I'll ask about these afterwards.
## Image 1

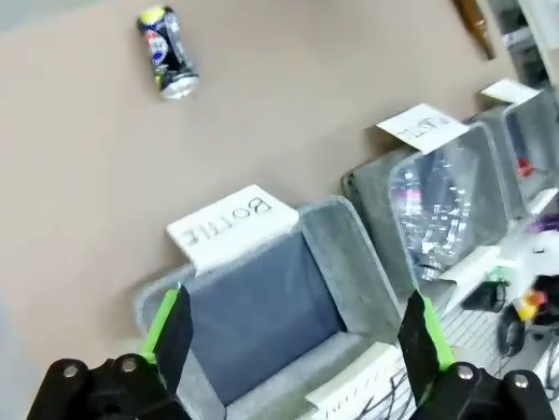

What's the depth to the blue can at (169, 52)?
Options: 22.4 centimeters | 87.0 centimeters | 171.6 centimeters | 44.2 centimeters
44.2 centimeters
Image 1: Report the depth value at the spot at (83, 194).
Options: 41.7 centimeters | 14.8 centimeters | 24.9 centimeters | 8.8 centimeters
41.7 centimeters
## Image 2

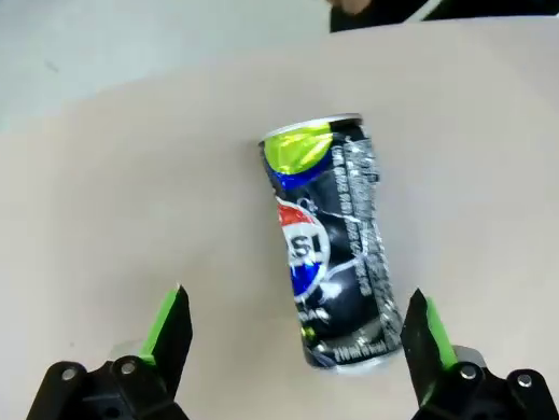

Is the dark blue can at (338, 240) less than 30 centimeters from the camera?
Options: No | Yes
Yes
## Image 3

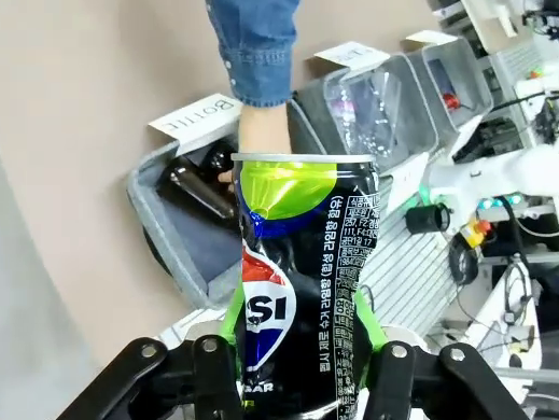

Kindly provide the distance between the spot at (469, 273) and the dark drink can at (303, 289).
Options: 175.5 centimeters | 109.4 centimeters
109.4 centimeters
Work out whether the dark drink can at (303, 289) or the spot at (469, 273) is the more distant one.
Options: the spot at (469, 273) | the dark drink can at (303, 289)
the spot at (469, 273)
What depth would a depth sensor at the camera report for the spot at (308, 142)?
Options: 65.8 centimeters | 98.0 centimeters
65.8 centimeters
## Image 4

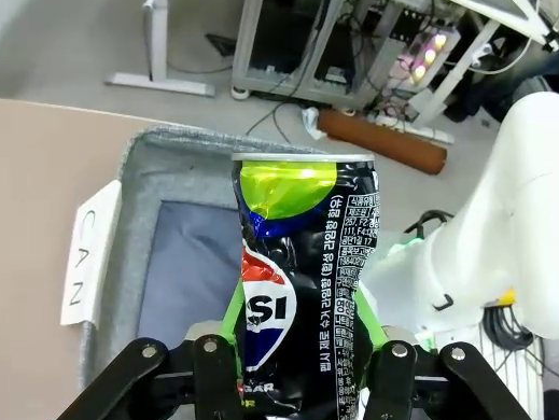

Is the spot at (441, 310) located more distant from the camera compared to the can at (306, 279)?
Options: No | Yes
Yes
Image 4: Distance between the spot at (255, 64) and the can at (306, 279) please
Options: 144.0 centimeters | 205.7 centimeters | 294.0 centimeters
144.0 centimeters
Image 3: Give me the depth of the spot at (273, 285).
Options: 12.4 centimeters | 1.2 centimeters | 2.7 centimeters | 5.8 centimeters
12.4 centimeters
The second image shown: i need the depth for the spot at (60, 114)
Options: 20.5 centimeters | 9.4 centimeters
20.5 centimeters
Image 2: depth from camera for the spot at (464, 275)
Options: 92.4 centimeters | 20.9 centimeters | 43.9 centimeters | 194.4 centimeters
20.9 centimeters
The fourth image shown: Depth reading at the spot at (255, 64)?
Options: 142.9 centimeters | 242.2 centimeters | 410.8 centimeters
142.9 centimeters
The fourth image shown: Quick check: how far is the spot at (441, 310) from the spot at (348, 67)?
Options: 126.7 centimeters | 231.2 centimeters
126.7 centimeters
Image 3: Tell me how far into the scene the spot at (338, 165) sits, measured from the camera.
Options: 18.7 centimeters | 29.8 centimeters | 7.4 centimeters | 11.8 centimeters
11.8 centimeters
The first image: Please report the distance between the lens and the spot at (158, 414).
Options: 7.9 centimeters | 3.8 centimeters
7.9 centimeters
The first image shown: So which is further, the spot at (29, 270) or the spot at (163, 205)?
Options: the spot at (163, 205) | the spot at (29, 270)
the spot at (163, 205)
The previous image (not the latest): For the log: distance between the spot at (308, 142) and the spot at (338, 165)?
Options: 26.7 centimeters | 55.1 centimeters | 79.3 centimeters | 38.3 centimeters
55.1 centimeters
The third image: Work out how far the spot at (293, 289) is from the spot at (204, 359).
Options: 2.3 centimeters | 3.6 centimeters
3.6 centimeters
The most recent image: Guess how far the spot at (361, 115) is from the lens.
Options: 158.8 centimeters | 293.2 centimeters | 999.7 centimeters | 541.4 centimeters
158.8 centimeters
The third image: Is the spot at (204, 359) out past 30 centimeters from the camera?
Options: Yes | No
No
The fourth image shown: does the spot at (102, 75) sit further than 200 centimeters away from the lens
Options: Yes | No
No
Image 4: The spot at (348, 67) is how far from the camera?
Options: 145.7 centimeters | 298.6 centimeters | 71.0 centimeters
145.7 centimeters
